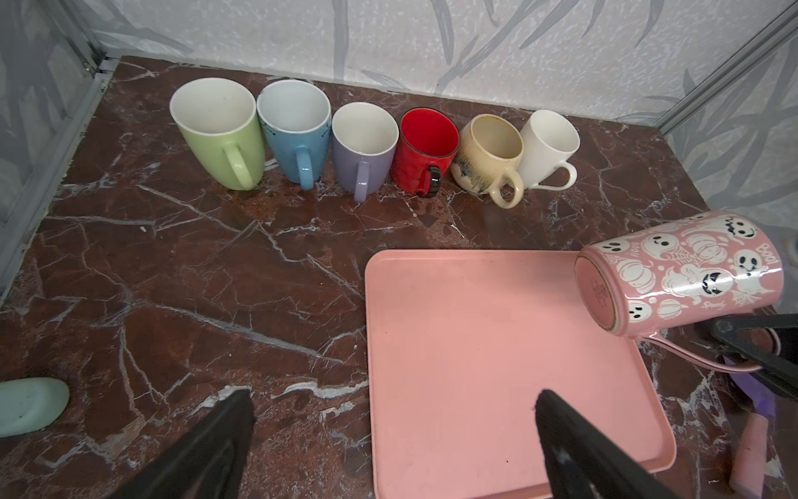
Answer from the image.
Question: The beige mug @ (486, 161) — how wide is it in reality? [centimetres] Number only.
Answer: 8.7

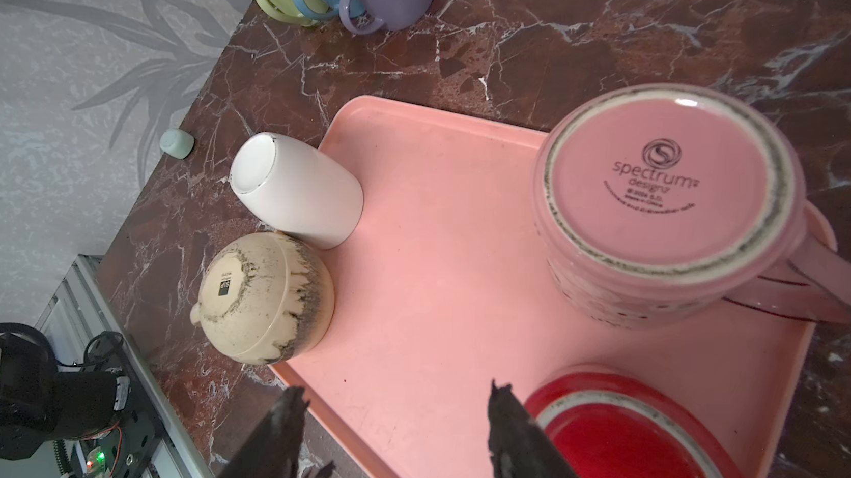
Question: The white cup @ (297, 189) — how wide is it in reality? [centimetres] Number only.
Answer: 7.2

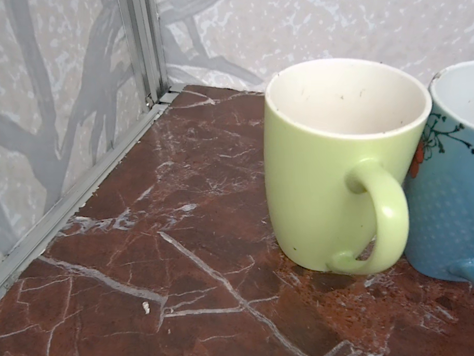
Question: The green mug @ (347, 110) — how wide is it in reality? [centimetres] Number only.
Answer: 7.1

